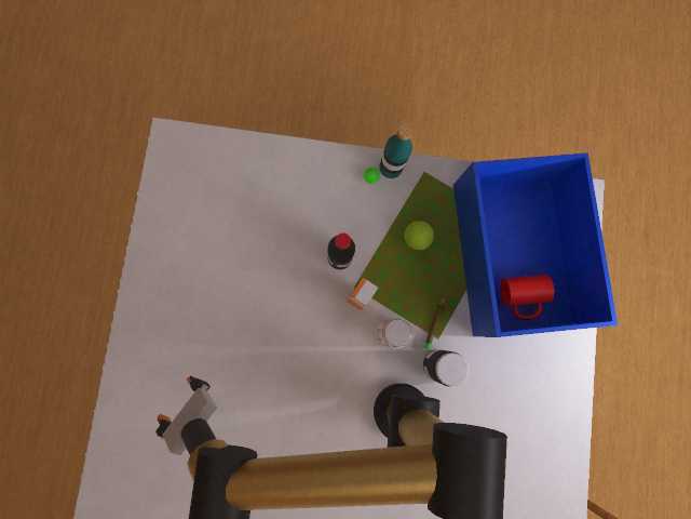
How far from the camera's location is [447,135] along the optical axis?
211.8 cm

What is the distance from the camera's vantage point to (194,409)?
935 mm

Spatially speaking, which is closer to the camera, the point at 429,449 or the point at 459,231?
the point at 429,449

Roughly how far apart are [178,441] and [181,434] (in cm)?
2.5

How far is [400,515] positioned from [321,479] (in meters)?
0.519

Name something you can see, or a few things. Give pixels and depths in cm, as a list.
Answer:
- bottle [340,251]: 102.0 cm
- marker [434,324]: 117.6 cm
- jar [446,368]: 104.1 cm

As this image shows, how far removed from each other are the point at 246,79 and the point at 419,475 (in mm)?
1881

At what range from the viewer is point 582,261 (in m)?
1.135

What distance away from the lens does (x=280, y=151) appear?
1240mm

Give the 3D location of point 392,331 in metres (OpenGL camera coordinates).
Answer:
(0.101, -0.155, -1.065)

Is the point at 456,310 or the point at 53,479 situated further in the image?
the point at 53,479

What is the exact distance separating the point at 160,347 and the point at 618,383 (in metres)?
1.774

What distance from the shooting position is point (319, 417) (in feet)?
3.773

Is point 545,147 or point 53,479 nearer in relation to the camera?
point 53,479

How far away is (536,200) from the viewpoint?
1.244 metres

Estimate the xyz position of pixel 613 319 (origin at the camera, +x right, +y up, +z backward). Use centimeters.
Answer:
(56.5, -12.6, -103.9)

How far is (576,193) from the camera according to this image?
3.731ft

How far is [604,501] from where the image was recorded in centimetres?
192.5
